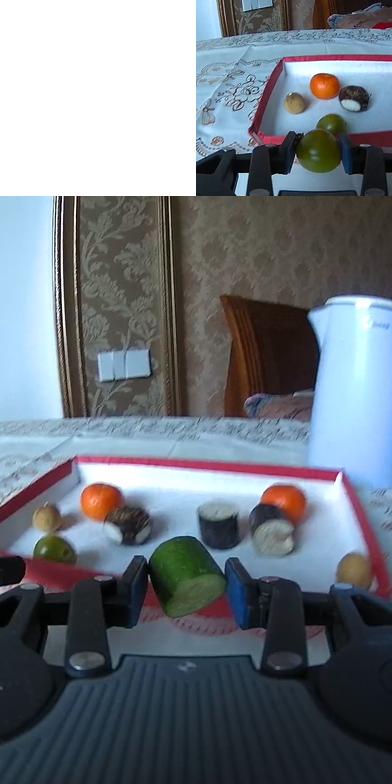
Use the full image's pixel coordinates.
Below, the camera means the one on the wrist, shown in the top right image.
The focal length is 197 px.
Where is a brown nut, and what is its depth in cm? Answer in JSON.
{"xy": [294, 103], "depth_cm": 24.9}
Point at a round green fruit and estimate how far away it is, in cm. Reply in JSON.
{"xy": [319, 150], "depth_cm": 12.4}
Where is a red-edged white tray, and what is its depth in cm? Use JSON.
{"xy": [385, 136], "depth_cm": 18.8}
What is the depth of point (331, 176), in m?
0.18
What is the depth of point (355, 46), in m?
0.49
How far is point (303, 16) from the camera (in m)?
1.22
